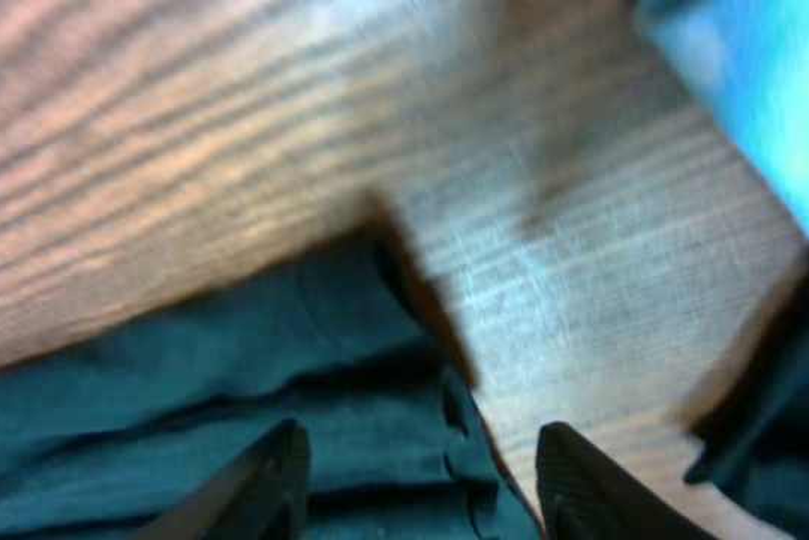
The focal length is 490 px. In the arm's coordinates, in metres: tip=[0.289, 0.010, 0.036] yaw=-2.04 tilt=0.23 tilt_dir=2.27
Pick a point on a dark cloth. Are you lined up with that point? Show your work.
Dark cloth: pixel (803, 434)
Spot straight below the gripper: (436, 302)
Error right in the picture ≈ 0.096 m
Error up in the picture ≈ -0.024 m
Picture right, in the arm's axes = (cos(yaw), sin(yaw)) = (cos(-2.04), sin(-2.04)) = (-0.452, -0.892)
Picture up, in the arm's axes = (-sin(yaw), cos(yaw)) = (0.892, -0.452)
Move = error right × picture right + error up × picture up = 0.096 × (-0.452, -0.892) + (-0.024) × (0.892, -0.452) = (-0.065, -0.075) m
Target = tip + move = (0.289, 0.010) + (-0.065, -0.075) = (0.224, -0.065) m
Distance to move = √((-0.065)² + (-0.075)²) = 0.099 m
Lined up (within 0.02 m)? 0.099 ≥ 0.02, so no
